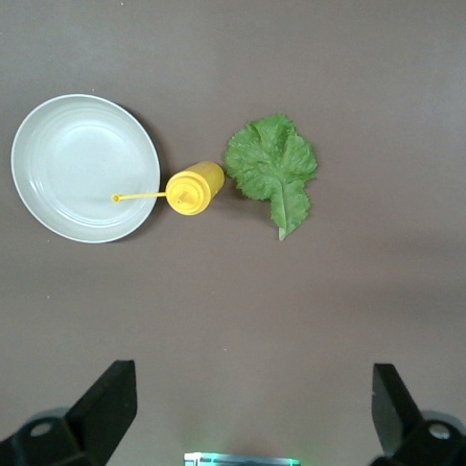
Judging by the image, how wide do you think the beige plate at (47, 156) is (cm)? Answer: 19.7 centimeters.
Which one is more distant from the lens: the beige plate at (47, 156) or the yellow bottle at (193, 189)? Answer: The beige plate.
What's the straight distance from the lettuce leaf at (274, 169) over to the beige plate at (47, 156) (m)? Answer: 0.310 meters.
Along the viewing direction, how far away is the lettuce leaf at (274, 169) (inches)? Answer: 21.8 inches.
